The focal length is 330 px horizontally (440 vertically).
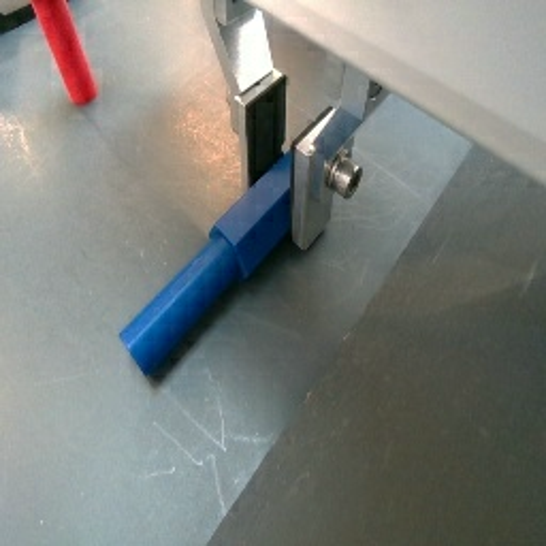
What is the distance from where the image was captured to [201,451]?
4.37 inches

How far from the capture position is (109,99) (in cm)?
19.3

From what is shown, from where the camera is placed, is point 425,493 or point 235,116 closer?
point 425,493

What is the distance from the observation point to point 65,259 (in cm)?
14.5

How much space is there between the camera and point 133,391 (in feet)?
0.393

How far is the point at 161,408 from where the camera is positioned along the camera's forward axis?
0.384 feet

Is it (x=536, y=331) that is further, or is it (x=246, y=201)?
(x=246, y=201)

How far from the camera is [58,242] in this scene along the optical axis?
149mm

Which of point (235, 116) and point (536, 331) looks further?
point (235, 116)

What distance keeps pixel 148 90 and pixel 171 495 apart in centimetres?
16.7

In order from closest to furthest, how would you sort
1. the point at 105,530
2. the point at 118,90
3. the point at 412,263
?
the point at 105,530 < the point at 412,263 < the point at 118,90

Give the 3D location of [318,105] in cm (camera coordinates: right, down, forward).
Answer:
(2.9, -7.1, 18.9)

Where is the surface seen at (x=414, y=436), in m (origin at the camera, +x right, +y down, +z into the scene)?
(0.034, 0.028, 0.075)

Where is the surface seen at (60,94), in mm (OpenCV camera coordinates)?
(-122, -79, 195)

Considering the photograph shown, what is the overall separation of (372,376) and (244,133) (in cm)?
8.7

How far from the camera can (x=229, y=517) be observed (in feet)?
0.311

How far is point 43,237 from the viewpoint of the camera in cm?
15.0

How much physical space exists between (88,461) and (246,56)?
4.86 inches

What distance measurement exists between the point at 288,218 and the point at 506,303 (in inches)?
3.29

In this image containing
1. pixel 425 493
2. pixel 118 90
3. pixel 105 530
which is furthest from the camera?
pixel 118 90

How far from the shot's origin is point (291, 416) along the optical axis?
11.6 centimetres

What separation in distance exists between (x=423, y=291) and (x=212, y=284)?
77mm

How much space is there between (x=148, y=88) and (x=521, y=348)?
201mm
